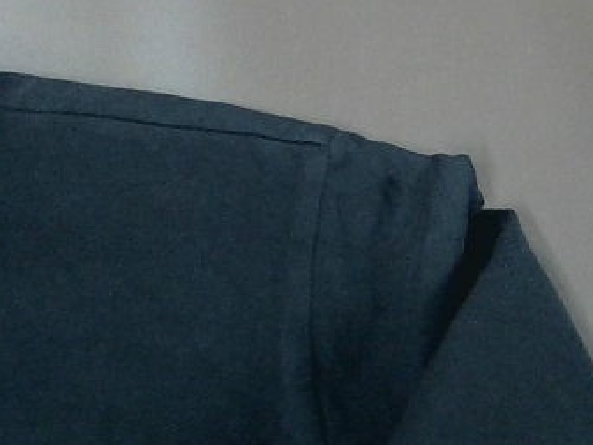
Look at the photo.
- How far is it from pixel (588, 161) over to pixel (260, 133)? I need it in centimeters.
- Approx. 10.7 centimeters.
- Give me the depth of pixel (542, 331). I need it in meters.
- Approx. 0.241 meters.
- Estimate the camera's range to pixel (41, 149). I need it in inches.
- Approx. 10.7 inches.
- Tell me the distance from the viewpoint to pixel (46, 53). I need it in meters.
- Approx. 0.295 meters.
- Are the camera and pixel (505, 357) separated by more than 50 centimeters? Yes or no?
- No.
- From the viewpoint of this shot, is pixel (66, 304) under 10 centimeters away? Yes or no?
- No.
